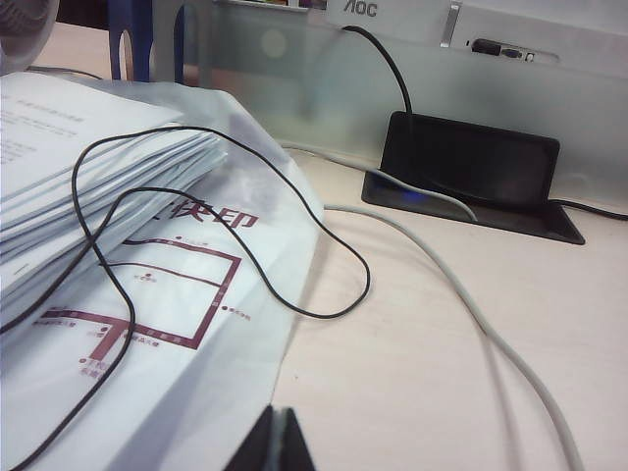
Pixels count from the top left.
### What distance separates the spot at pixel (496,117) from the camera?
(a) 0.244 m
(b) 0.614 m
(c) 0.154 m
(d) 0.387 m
(b)

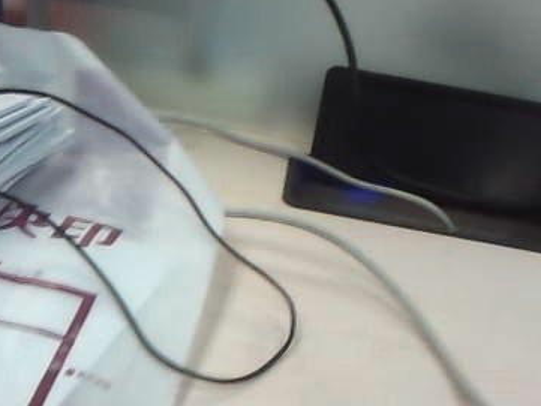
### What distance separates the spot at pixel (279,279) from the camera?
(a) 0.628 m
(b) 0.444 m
(b)

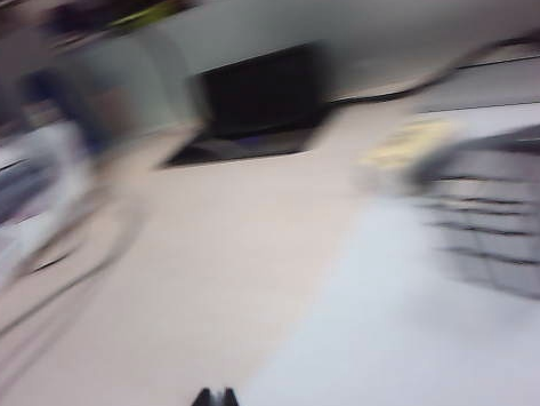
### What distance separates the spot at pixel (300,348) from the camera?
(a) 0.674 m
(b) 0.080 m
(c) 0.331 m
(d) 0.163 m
(c)

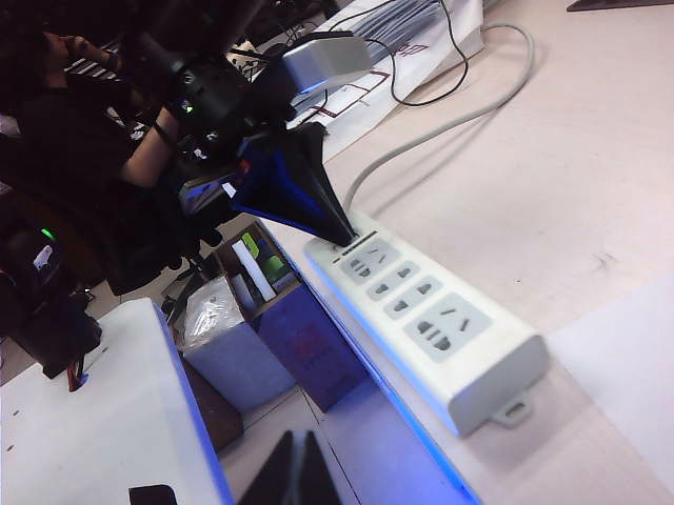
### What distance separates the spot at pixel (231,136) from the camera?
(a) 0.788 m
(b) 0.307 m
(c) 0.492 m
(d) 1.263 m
(b)

